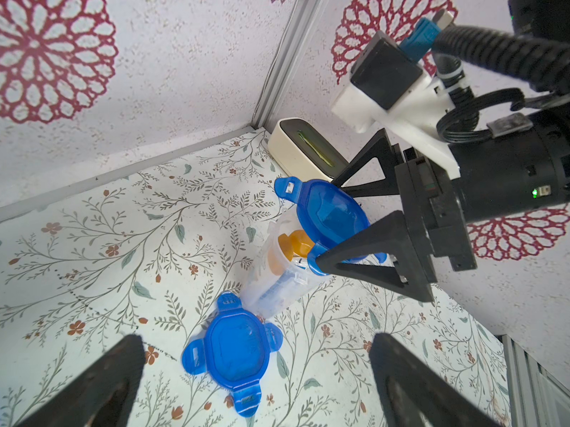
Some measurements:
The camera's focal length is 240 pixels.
pixel (451, 192)/pixel (353, 319) farther from lens:
Pixel (353, 319).
direct distance pixel (316, 120)–pixel (309, 29):
18 cm.
pixel (171, 223) range from camera:
35 cm.
